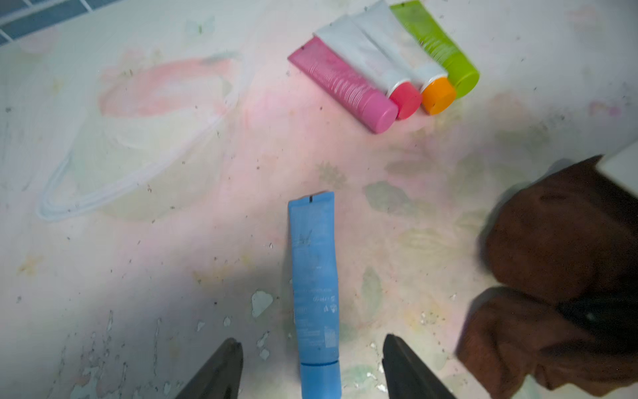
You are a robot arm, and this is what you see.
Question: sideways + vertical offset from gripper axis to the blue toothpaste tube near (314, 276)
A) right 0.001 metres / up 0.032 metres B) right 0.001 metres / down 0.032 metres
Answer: B

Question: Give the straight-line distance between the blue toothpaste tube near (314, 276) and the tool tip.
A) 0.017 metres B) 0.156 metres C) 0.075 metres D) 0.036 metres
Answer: C

